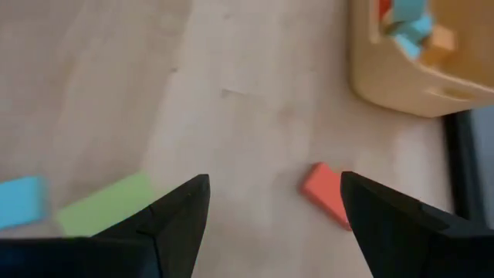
Sideways direction to move the gripper away from the blue block @ [23, 190]?
a. left
b. right
b
In the wrist camera image, does the orange block @ [321, 184] need to be moved right or left to be at the blue block @ [23, 190]?
a. left
b. right
a
In the photo, does the green block @ [102, 209] lie right or left of the blue block @ [23, 190]?
a. left
b. right
b
